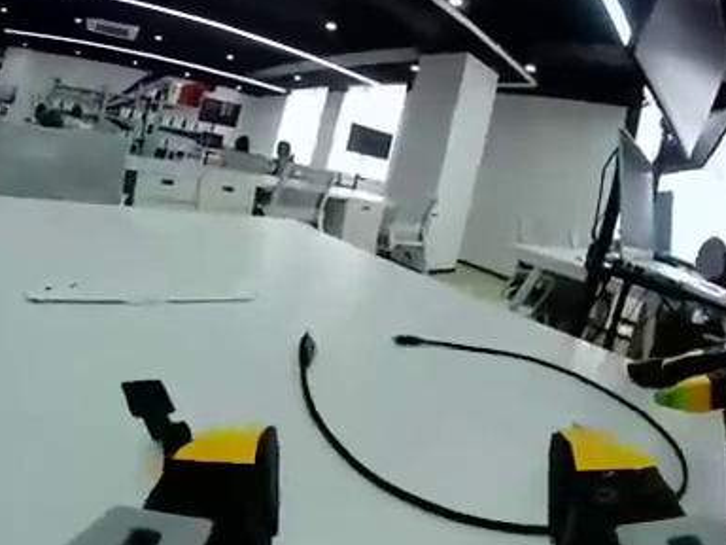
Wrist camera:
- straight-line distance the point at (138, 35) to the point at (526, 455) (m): 7.34
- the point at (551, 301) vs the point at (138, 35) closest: point at (551, 301)
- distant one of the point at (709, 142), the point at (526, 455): point at (709, 142)
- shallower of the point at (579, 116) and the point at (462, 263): point at (579, 116)
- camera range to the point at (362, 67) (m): 5.50
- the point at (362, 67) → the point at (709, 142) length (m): 5.45
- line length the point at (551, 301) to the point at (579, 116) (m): 3.49
